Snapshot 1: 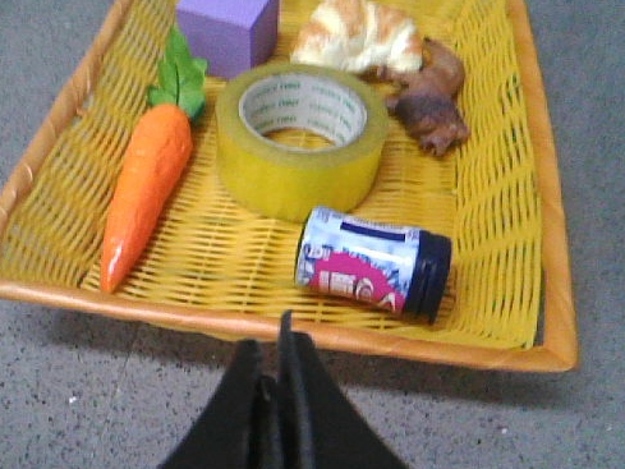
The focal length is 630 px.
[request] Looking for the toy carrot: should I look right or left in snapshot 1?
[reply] Left
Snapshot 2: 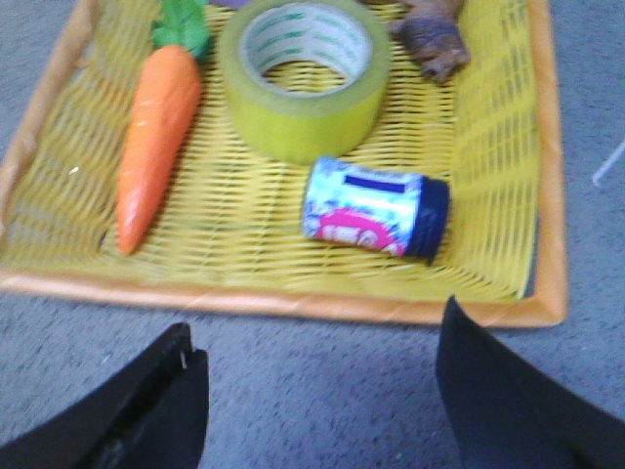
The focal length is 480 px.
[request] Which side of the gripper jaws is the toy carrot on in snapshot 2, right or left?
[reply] Left
